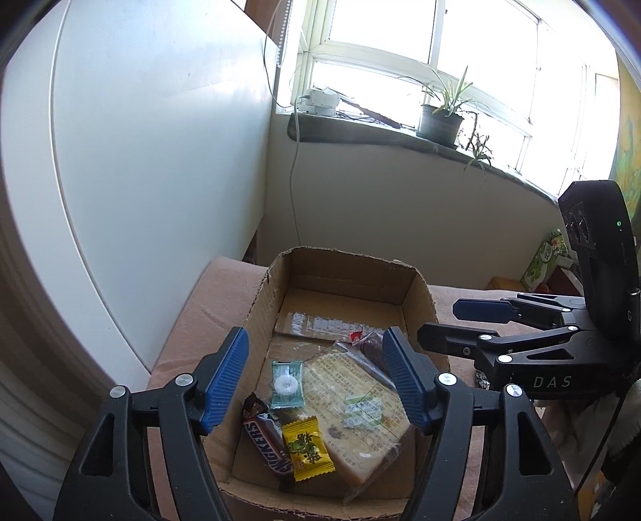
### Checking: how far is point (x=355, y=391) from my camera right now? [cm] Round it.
Approximately 17 centimeters.

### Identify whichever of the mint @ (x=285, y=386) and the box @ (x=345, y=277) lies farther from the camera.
The box, I'd say.

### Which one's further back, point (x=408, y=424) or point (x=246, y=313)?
Point (x=246, y=313) is the farther one.

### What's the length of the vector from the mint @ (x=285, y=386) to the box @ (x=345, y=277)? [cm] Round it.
About 17 centimeters apart.

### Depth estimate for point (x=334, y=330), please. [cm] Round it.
Around 27 centimeters.

